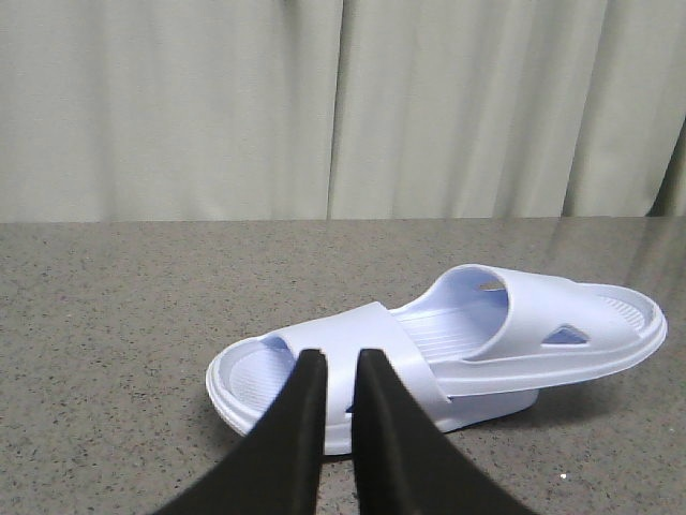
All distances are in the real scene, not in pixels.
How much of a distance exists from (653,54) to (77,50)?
0.763 metres

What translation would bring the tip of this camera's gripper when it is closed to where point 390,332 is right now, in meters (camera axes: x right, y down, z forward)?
(0.031, 0.028, 0.223)

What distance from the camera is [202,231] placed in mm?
591

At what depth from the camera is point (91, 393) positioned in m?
0.337

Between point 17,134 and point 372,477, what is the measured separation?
21.90 inches

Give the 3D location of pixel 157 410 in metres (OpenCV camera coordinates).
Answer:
(-0.116, 0.108, 0.331)

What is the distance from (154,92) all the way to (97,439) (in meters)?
0.367

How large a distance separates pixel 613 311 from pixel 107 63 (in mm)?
497

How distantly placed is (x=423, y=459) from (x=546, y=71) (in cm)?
75.6

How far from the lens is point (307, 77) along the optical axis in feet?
1.964

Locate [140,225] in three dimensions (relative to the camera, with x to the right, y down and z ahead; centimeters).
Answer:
(-22.1, -1.1, 57.9)

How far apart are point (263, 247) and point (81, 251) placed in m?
0.175

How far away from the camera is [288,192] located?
0.652 metres

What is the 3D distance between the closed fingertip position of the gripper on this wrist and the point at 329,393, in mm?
191

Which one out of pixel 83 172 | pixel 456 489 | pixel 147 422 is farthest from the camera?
pixel 83 172

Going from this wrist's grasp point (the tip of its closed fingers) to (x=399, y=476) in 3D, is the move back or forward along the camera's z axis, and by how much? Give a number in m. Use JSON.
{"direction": "back", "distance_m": 0.047}

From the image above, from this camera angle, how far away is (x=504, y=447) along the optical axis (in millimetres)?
345

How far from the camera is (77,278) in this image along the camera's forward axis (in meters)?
0.462

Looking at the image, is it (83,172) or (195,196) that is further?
(195,196)

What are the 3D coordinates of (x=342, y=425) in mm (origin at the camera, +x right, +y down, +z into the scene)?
(-1, 106, 299)

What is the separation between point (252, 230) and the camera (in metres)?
0.614

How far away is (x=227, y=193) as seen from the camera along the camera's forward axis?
623 millimetres

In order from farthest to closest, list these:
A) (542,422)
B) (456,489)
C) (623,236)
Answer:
1. (623,236)
2. (542,422)
3. (456,489)

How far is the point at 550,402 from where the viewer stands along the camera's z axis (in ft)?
1.293

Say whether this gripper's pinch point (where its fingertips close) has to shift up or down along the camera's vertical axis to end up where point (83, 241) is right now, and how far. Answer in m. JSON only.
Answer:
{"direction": "up", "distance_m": 0.027}

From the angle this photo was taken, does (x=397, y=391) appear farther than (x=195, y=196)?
No

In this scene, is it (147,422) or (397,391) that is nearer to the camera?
(397,391)
